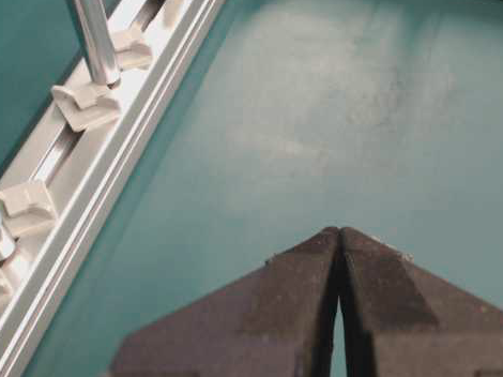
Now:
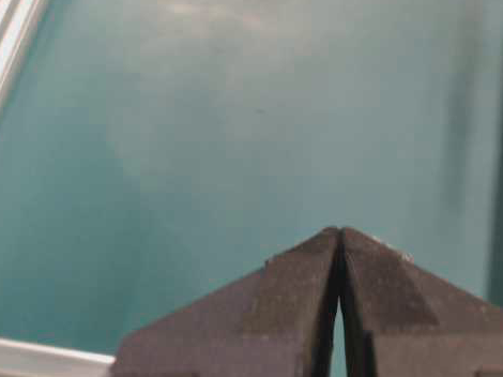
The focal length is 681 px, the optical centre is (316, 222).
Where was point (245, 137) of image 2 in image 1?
hidden
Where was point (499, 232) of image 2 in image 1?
out of view
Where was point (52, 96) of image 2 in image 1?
[150, 236]
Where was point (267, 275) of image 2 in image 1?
on the gripper
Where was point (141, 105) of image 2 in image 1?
[248, 255]
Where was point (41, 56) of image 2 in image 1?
[142, 190]
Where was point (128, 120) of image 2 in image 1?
[232, 271]
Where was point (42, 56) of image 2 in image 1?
[143, 190]
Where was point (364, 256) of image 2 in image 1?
on the gripper
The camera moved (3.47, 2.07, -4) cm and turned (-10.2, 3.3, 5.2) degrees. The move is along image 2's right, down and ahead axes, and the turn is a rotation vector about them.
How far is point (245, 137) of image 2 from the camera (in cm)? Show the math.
Match in image 1: hidden, so can't triangulate
Depth ≈ 29.6 cm
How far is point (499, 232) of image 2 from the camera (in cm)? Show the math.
Match in image 1: out of view, so can't triangulate
Depth ≈ 28.5 cm
